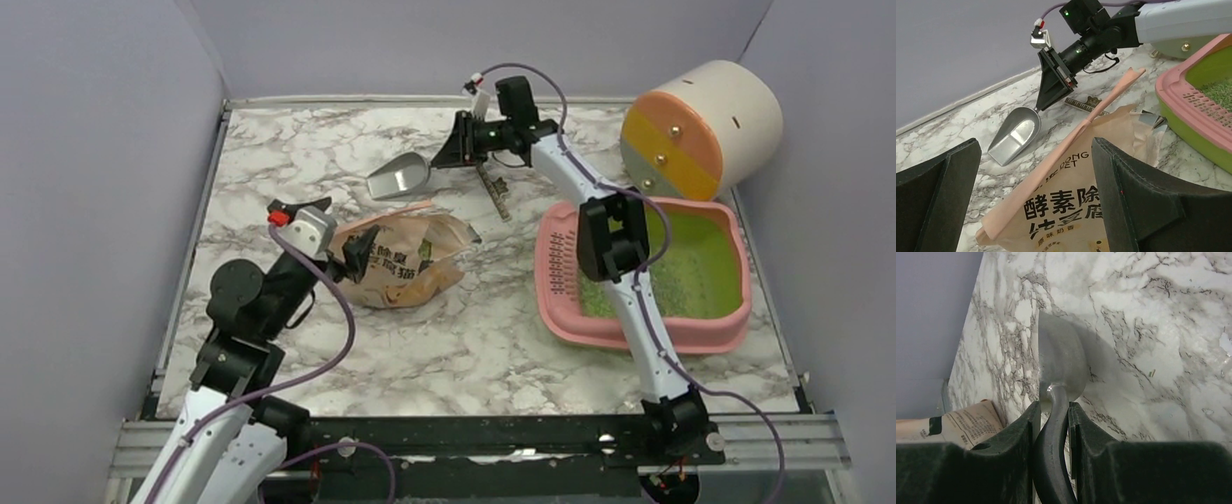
Operator: Camera-to-tan litter bag at <1091, 194> range? Give it in mm. Reply in plain English.
Robot: The depth is 221 millimetres.
Operator: How far should the hand move laterally to line up with the tan litter bag at <1091, 194>? Give it in mm. Reply in plain English.
Robot: Estimate: 51 millimetres right.
